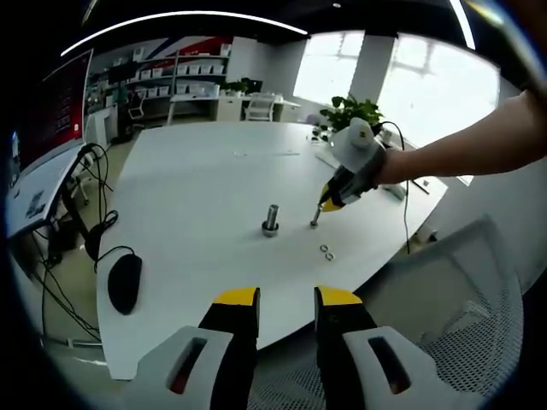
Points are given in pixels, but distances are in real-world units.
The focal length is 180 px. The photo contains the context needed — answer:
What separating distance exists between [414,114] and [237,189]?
291.3 cm

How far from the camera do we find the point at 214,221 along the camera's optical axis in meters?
0.377

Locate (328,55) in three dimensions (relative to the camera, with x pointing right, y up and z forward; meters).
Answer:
(1.014, 3.515, 2.997)

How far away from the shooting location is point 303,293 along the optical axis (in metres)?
0.288

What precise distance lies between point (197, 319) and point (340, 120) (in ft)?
3.791

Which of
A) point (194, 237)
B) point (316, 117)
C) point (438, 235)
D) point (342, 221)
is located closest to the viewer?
point (194, 237)

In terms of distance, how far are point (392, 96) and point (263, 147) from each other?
273.2 cm

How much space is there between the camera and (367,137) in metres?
0.220

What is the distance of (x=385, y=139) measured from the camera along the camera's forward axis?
1.176 metres

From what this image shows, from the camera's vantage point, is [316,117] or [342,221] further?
[316,117]

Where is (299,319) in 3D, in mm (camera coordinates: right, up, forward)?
(24, -176, 249)

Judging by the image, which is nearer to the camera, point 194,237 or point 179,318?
point 179,318

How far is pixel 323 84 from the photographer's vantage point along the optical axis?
340.5cm

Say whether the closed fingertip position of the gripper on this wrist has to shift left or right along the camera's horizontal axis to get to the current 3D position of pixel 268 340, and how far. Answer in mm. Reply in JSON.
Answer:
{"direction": "left", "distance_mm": 21}

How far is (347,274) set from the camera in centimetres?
33.5

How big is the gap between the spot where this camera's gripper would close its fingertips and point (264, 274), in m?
0.195

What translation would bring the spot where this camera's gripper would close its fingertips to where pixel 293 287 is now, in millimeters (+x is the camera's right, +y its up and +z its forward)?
(18, -88, 171)

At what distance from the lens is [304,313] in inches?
10.21

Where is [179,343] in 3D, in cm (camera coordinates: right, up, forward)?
(-4.1, -5.4, 4.7)

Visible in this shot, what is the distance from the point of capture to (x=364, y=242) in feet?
1.385

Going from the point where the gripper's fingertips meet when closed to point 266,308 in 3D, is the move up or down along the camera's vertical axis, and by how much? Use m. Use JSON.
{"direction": "down", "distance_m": 0.108}

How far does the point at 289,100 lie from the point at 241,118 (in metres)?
2.061

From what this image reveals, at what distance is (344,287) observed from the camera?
1.019ft

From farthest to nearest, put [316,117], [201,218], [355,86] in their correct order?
[316,117] > [355,86] > [201,218]

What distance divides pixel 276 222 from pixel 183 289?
0.755 ft

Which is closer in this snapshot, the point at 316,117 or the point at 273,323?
the point at 273,323

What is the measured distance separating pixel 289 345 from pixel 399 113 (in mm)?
3147
